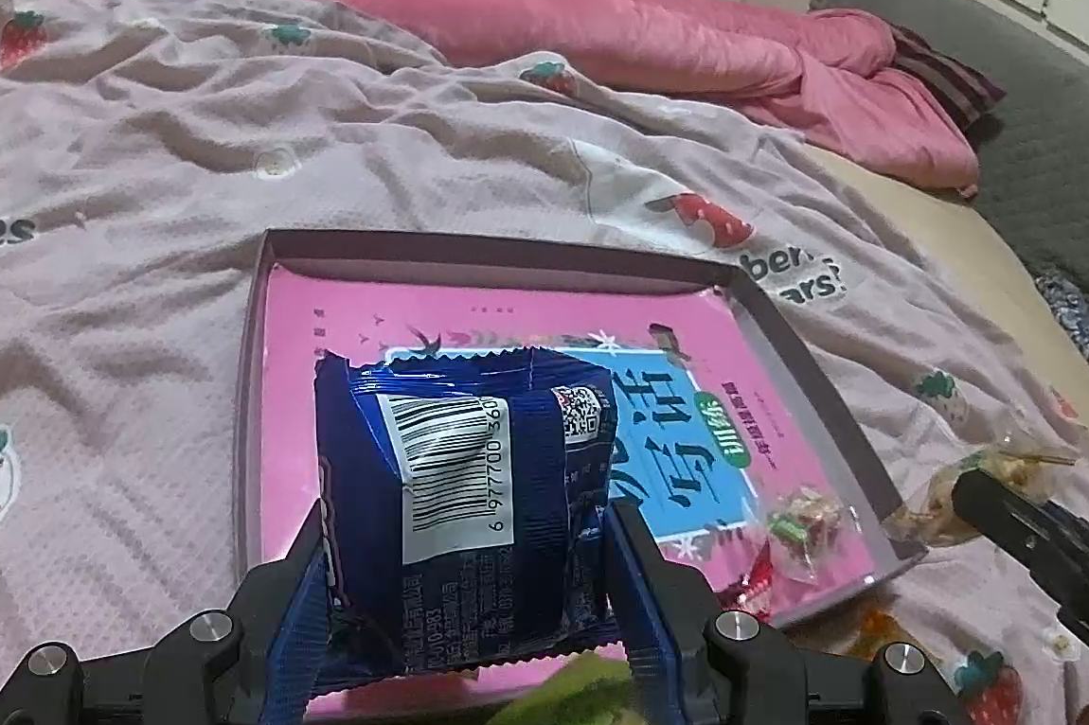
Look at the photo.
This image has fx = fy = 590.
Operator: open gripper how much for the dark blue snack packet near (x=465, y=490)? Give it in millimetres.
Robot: 51
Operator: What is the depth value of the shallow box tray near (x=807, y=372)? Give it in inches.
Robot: 12.4
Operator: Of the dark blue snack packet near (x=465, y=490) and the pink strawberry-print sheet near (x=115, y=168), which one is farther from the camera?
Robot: pink strawberry-print sheet
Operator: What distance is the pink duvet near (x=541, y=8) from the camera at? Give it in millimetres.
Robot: 644
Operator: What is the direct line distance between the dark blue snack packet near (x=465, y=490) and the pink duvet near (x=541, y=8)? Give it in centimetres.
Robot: 72.7
